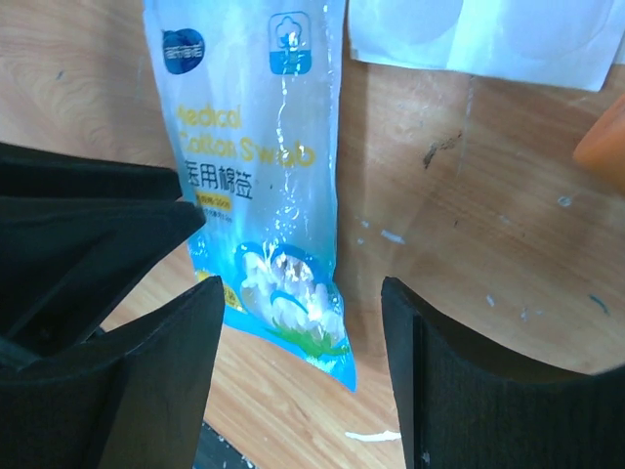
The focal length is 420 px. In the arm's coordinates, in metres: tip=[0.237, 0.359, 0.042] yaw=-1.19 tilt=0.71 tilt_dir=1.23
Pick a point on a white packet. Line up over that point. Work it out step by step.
White packet: at (245, 56)
Where the gripper would land: (313, 278)
Offset right in the image ≈ -0.026 m
Offset up in the image ≈ 0.075 m
Image right, in the arm's axes = (cos(yaw), sin(yaw)) = (cos(-1.19), sin(-1.19)) = (0.372, -0.928)
Image up, in the arm's axes = (-sin(yaw), cos(yaw)) = (0.928, 0.372)
Move = offset right * image right + offset up * image up = -0.026 * (0.372, -0.928) + 0.075 * (0.928, 0.372) = (0.060, 0.052) m
Target = tip + move = (0.237, 0.359) + (0.060, 0.052) = (0.297, 0.411) m
Length of the move = sqrt(0.060^2 + 0.052^2) = 0.079 m
Already lined up (within 0.02 m)? 0.079 >= 0.02, so no
